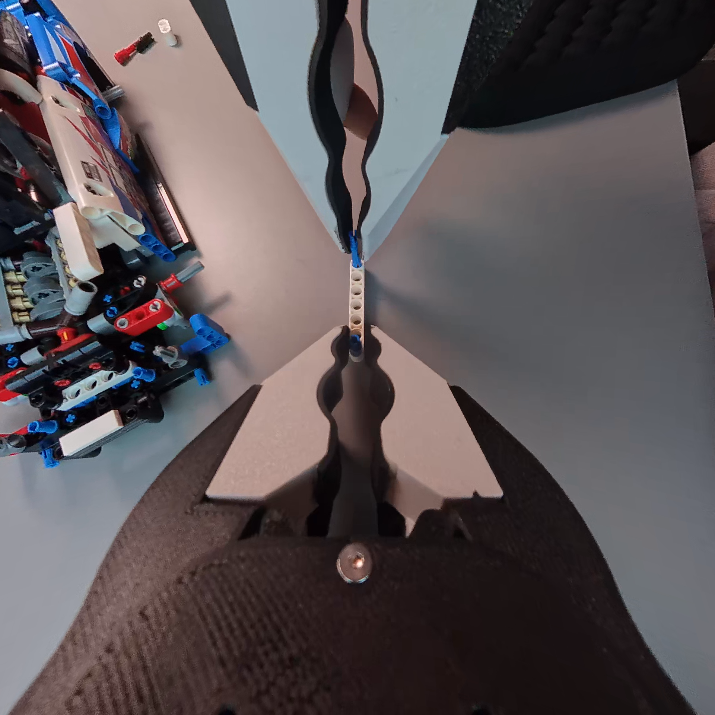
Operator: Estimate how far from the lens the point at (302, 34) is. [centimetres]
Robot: 7.8 centimetres, roughly.
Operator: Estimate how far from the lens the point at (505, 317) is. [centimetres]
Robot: 15.3 centimetres, roughly.
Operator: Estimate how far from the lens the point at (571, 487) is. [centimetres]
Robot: 13.1 centimetres, roughly.
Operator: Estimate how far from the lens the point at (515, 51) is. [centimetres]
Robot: 17.2 centimetres, roughly.
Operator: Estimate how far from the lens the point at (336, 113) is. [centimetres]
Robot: 10.5 centimetres, roughly.
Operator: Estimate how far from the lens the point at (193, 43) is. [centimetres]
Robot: 22.6 centimetres, roughly.
